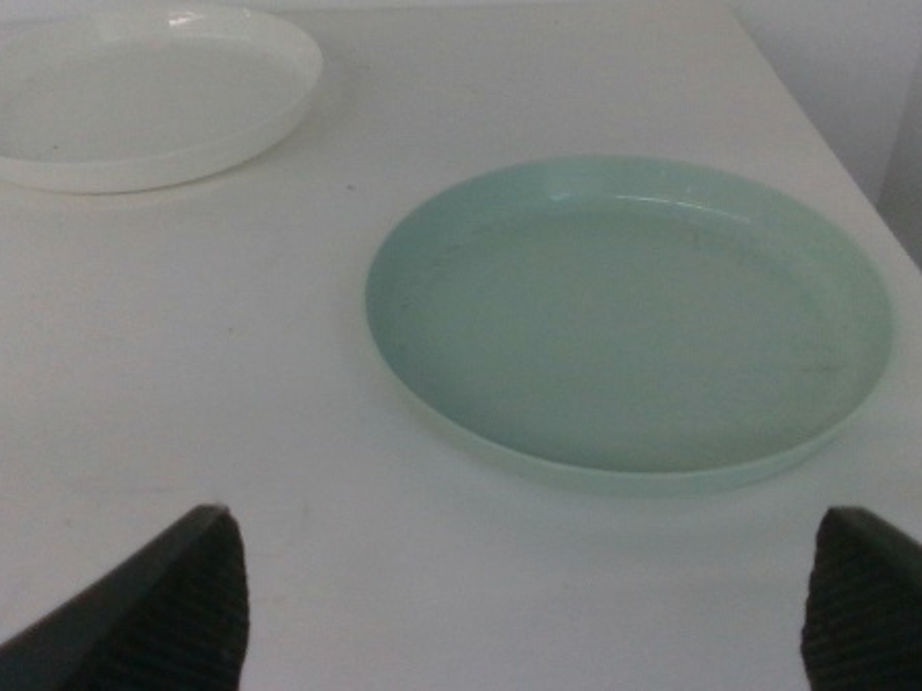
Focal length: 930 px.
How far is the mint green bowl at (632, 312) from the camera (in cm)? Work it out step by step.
Actual size ≈ 18.2 cm
Opposite edges: (369, 283), (885, 357)
Apparent size = √((885 − 369)² + (357 − 283)²) = 521 px
Distance = focal length × actual size ÷ apparent size = 930 × 18.2 ÷ 521 = 32.5 cm
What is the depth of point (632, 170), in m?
0.41
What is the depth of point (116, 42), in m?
0.54
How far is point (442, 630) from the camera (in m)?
0.25
